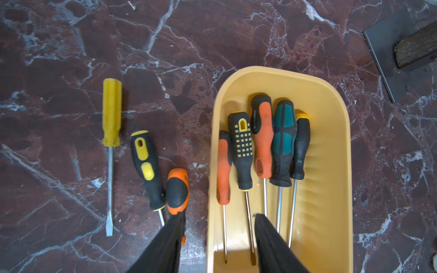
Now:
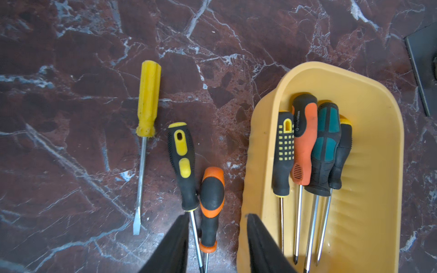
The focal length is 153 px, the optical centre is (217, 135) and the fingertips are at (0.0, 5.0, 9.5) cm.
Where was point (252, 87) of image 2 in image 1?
[213, 91]
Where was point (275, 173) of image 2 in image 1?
[238, 169]
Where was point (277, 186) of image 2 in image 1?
[241, 181]
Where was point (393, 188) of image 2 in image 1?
[344, 174]
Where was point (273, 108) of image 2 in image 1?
[214, 111]
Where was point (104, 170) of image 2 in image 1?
[76, 180]
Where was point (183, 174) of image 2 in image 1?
[146, 177]
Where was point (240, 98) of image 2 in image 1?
[201, 103]
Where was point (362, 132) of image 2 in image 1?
[318, 124]
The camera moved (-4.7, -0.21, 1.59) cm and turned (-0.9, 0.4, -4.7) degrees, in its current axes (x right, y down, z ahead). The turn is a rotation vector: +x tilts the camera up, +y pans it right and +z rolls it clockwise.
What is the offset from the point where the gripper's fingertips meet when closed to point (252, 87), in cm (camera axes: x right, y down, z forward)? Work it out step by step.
Match in image 1: (213, 91)
Lens distortion: small
Corrected for the turn = (213, 91) rotated by (0.9, -0.4, 4.7) degrees = (216, 88)
Shift in x = 216 - 252 = -36 px
Pixels from centre = 216 - 217 = -1 px
Depth = (focal length * move right - pixels from centre * move ahead) / shift = (153 * (-4.7) - (-1) * 1.59) / (-36) = (-719.1 - (-1.59)) / (-36) = -717.51 / (-36) = 19.9 cm
Right of the camera: about 4.6 cm
Down from the camera: about -5.9 cm
Offset = (right, down, depth) - fingertips = (4.6, -5.9, 19.9) - (0.0, 5.0, 9.5) = (4.6, -10.9, 10.4) cm
Would closing now pinch that exact spot? no
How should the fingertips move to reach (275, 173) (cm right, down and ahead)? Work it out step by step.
Match in image 1: (238, 169)
Lens distortion: small
Corrected for the turn = (238, 169) rotated by (0.9, -0.4, 4.7) degrees = (234, 168)
Shift in x = 234 - 275 = -41 px
Pixels from centre = 234 - 217 = 17 px
Depth = (focal length * move right - pixels from centre * move ahead) / shift = (153 * (-4.7) - 17 * 1.59) / (-41) = (-719.1 - 27.03) / (-41) = -746.13 / (-41) = 18.2 cm
Right of the camera: about 7.0 cm
Down from the camera: about 4.2 cm
Offset = (right, down, depth) - fingertips = (7.0, 4.2, 18.2) - (0.0, 5.0, 9.5) = (7.0, -0.8, 8.7) cm
Would closing now pinch that exact spot? no
